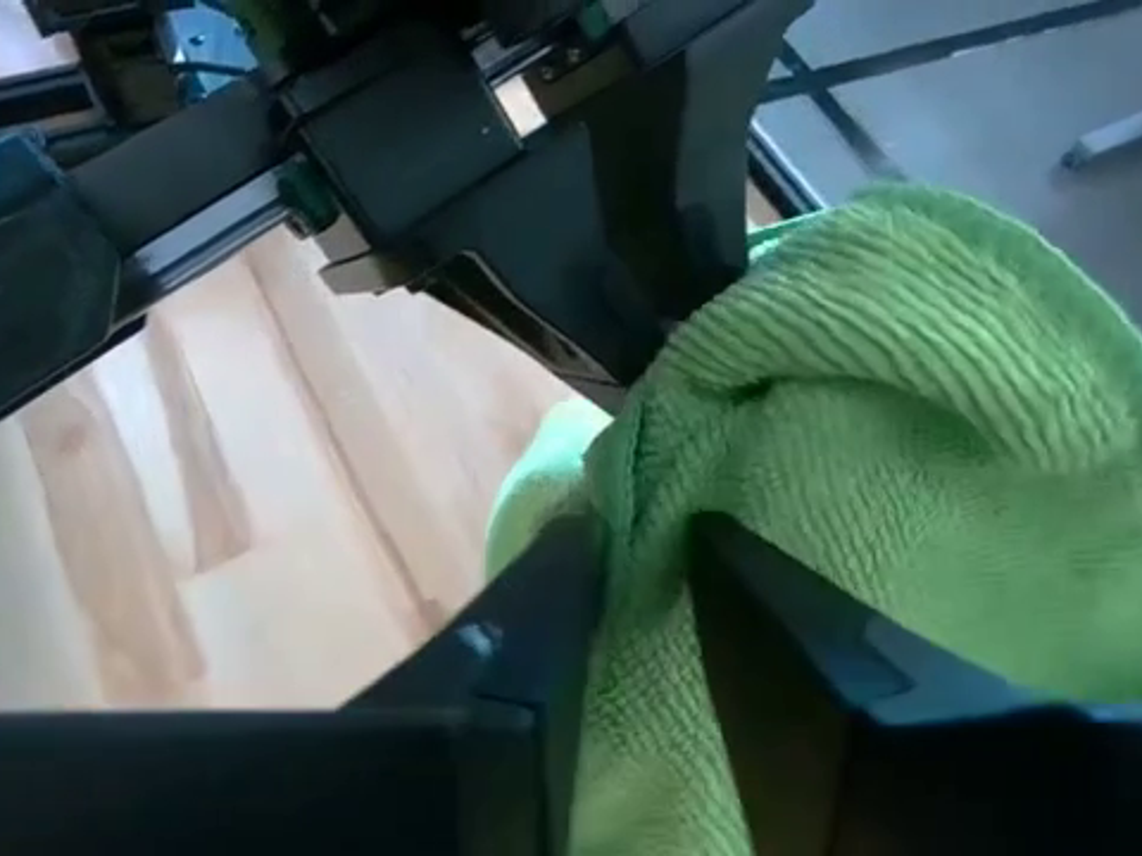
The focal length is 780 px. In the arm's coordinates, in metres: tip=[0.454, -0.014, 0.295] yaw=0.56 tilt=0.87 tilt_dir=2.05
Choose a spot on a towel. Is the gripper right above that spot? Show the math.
Towel: pixel (648, 514)
Spot straight below the gripper: (658, 556)
Offset right in the picture ≈ -0.002 m
Offset up in the picture ≈ 0.006 m
Picture right, in the arm's axes = (cos(yaw), sin(yaw)) = (cos(0.56), sin(0.56)) = (0.847, 0.531)
Picture up, in the arm's axes = (-sin(yaw), cos(yaw)) = (-0.531, 0.847)
Move = offset right * picture right + offset up * picture up = -0.002 * (0.847, 0.531) + 0.006 * (-0.531, 0.847) = (-0.005, 0.004) m
New position = tip + move = (0.454, -0.014) + (-0.005, 0.004) = (0.449, -0.010) m
Distance to move = sqrt((-0.005)^2 + 0.004^2) = 0.006 m
Lined up (within 0.02 m)? 0.006 < 0.02, so yes
